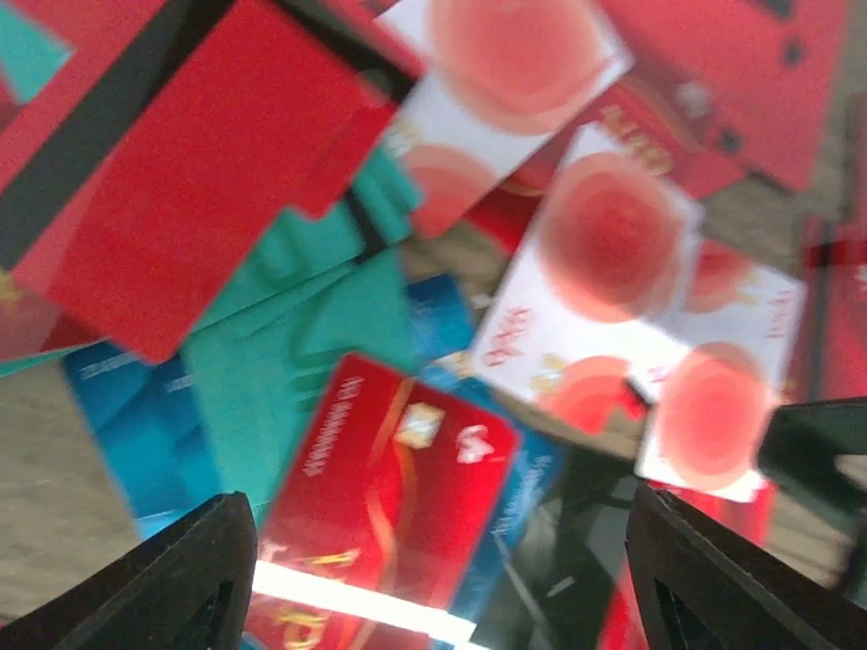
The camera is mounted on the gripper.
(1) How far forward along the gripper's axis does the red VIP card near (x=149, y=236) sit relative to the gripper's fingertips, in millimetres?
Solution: 47
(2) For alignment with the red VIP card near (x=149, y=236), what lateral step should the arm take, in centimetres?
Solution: left: 6.7
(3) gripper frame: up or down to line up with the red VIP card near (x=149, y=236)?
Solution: up
